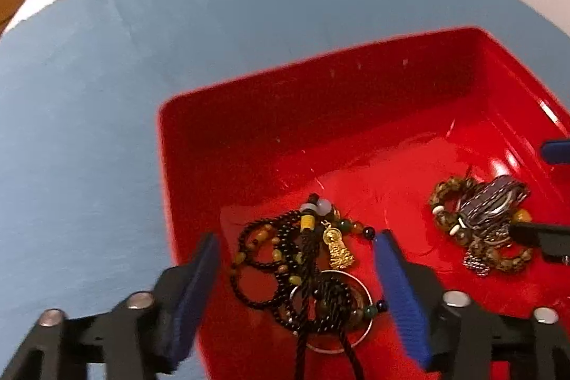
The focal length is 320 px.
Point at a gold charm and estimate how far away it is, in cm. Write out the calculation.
Position in the image: (342, 259)
Opposite edges: (325, 229), (345, 267)
Apparent size = √((345 − 325)² + (267 − 229)²) = 43 px
Physical size ≈ 2.6 cm
Distance = focal length × physical size / apparent size = 320 × 2.6 / 43 = 19.3 cm
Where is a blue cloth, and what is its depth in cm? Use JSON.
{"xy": [47, 213], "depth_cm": 20.6}
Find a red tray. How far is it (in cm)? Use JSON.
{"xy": [365, 125], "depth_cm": 24.7}
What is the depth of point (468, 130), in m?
0.241
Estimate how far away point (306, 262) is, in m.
0.172
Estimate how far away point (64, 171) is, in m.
0.231
